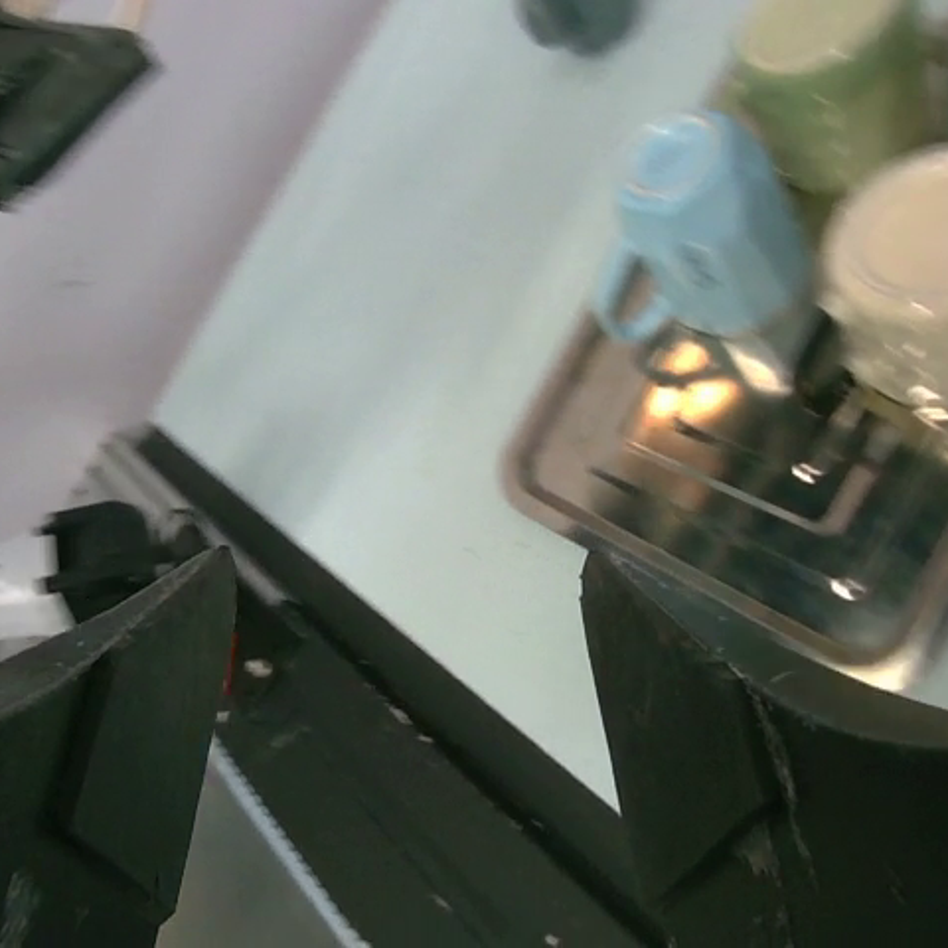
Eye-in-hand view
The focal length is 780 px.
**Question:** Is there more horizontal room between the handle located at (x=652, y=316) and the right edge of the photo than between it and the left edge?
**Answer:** no

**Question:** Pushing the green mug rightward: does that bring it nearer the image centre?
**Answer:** no

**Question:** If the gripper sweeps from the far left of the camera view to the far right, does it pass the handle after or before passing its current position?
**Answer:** after

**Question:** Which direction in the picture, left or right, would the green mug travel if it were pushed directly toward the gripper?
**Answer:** left

